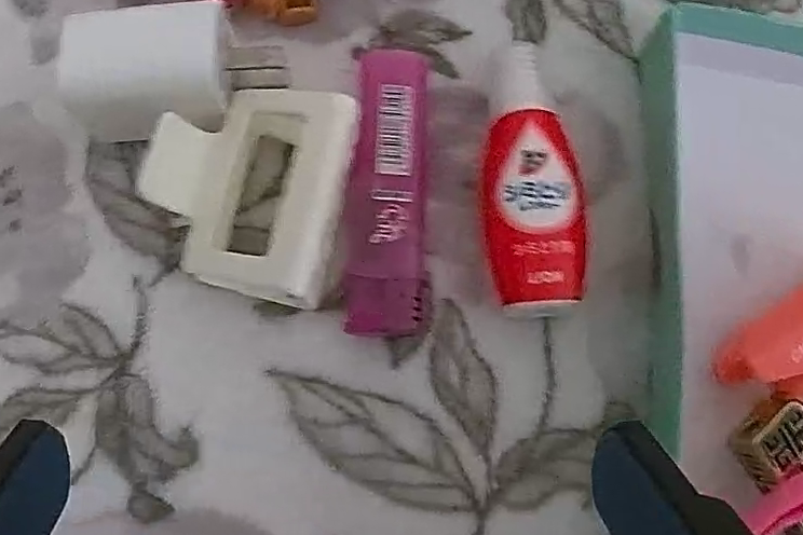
Input: If the white clip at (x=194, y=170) were pulled directly toward the purple tube, would it move to the right or left in the image?
Output: right
Input: If this photo were flipped top-to-bottom, which side of the red-and-white bottle at (x=530, y=176) would the purple tube be on: left or right?
Output: left
Input: Split the photo with one vertical cut so the red-and-white bottle at (x=530, y=176) and the white clip land in different parts: is the red-and-white bottle at (x=530, y=176) in the left or right part?
Output: right
